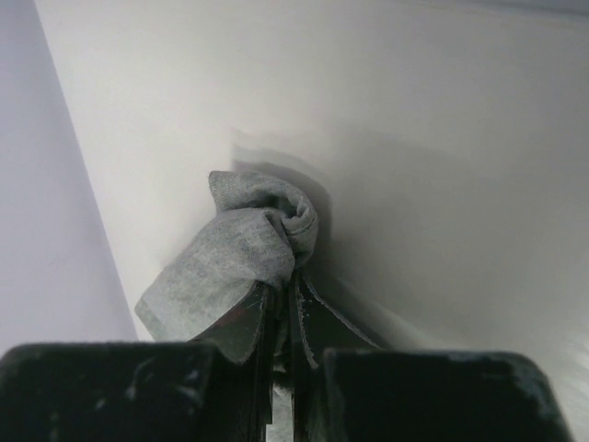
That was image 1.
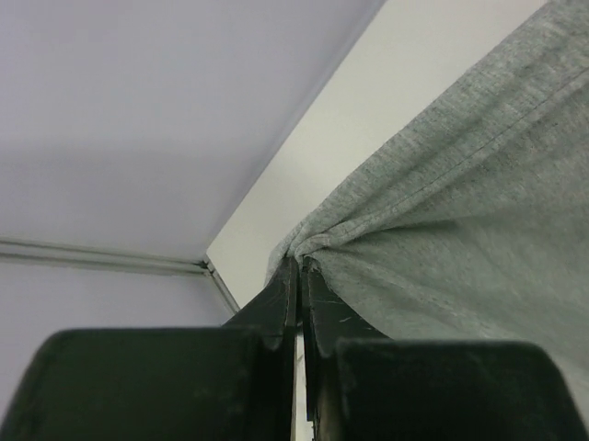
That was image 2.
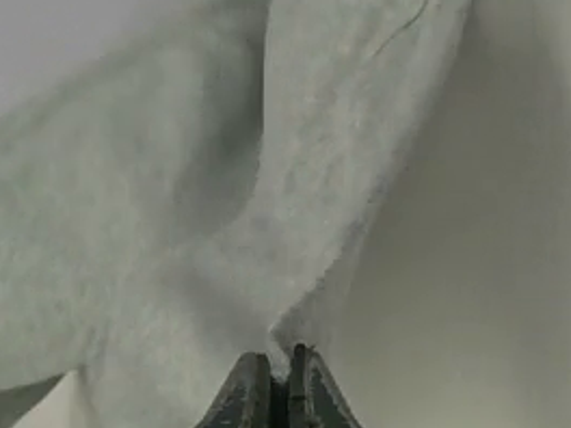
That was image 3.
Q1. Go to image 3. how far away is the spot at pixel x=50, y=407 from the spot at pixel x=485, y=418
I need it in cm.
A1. 41.4 centimeters

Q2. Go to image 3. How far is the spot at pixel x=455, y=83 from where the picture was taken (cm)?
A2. 57.9 centimeters

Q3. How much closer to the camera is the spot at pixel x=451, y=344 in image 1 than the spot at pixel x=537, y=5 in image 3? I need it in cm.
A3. 45.0 centimeters

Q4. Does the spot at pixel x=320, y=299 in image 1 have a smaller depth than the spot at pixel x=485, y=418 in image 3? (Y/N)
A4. Y

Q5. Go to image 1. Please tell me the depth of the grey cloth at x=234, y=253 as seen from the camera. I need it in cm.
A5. 13.9 centimeters

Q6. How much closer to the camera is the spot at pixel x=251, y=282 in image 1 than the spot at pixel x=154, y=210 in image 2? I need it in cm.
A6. 58.8 centimeters

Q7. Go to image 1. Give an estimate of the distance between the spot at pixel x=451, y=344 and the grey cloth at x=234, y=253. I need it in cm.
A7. 8.1 centimeters

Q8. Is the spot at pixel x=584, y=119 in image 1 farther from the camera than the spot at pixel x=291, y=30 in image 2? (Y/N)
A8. N

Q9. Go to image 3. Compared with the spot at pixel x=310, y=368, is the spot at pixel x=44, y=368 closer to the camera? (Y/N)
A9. N

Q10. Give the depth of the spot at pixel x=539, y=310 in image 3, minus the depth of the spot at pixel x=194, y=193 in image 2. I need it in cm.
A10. -30.4 centimeters

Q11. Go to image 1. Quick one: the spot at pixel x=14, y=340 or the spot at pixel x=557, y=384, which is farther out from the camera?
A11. the spot at pixel x=14, y=340

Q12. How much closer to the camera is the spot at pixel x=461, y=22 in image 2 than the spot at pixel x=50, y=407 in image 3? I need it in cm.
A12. 12.2 centimeters

